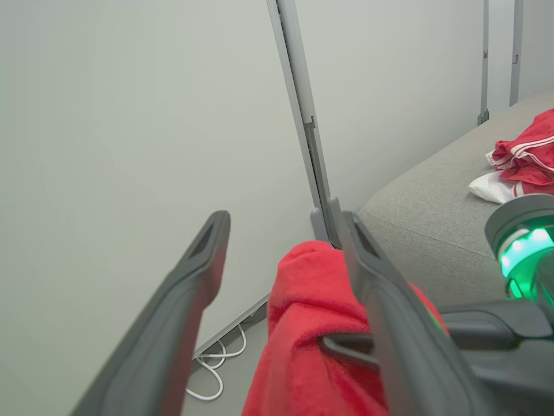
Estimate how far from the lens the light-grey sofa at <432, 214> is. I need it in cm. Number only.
48.1

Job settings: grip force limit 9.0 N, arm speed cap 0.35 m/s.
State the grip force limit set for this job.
The grip force limit is 9.0 N.

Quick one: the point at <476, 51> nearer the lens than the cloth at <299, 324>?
No

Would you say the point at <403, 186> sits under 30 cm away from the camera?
No

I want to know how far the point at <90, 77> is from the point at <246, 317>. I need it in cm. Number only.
65.7

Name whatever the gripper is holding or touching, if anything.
A red cloth.

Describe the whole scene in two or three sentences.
Dark grey gripper fingers reach into view near a bunched red fabric item, with another robotic gripper arm bearing a glowing green light coming in from the right. Behind them is a grey upholstered surface with more red and white fabric on it, set against pale panels with grey metal posts. A white cable lies on the floor at the lower left.

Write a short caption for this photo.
Robot grippers handling red fabric beside a grey sofa

